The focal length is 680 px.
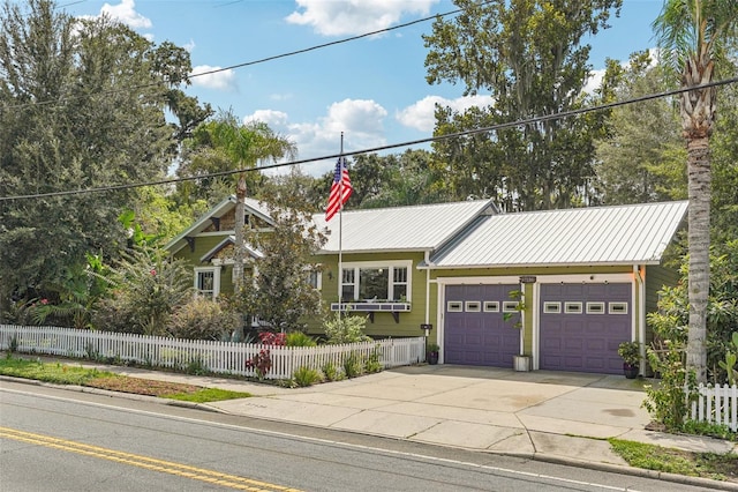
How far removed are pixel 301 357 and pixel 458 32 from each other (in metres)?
30.4

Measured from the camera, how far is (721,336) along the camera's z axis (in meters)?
12.6

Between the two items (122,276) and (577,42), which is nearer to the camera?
(122,276)

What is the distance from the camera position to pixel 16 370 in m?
18.0

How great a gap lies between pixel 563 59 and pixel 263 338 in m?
29.4

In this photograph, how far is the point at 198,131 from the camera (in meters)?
50.4

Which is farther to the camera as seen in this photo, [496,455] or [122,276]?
[122,276]

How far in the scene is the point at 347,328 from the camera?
1978 centimetres

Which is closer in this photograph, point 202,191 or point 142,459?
point 142,459

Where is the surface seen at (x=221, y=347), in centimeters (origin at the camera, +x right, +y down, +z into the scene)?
(-393, 269, 1823)

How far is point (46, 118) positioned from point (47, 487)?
67.3 ft

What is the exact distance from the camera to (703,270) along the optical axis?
11.8 m

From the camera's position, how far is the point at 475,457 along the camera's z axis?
32.3ft

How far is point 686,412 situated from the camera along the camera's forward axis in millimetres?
11477

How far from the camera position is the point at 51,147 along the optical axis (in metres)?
24.1

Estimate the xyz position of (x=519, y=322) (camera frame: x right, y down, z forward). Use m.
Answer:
(4.55, 2.32, 20.62)

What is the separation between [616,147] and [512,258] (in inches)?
731

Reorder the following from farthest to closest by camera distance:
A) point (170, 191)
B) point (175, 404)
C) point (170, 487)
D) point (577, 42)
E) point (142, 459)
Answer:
point (170, 191), point (577, 42), point (175, 404), point (142, 459), point (170, 487)

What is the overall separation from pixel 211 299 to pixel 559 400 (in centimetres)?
1461

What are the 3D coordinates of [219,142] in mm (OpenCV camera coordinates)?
(-4883, -3375, 22328)

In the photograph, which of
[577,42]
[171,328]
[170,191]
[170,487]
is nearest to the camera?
[170,487]

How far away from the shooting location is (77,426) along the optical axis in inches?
424

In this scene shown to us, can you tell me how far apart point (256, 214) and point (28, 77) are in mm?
9496
